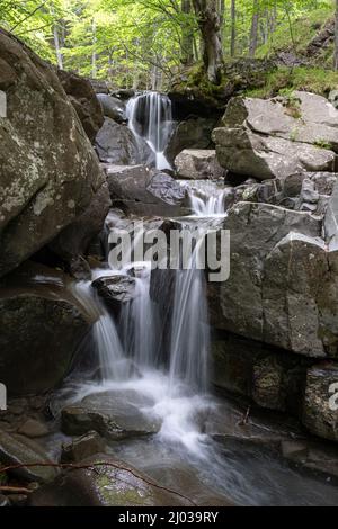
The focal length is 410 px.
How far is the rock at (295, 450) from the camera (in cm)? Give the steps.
Endpoints: (280, 449), (307, 449)
Actual span ≈ 28.4 cm
Span in the image = 307 - 280 = 27 px
Distance = focal length · actual span / span in the image = 410 · 28.4 / 27 = 431.3 cm
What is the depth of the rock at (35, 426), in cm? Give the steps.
Endpoints: (21, 423), (48, 434)
Actual span ≈ 31.4 cm
Span in the image = √((48 - 21)² + (434 - 423)²) = 29 px
Distance = focal length · actual span / span in the image = 410 · 31.4 / 29 = 443.9 cm
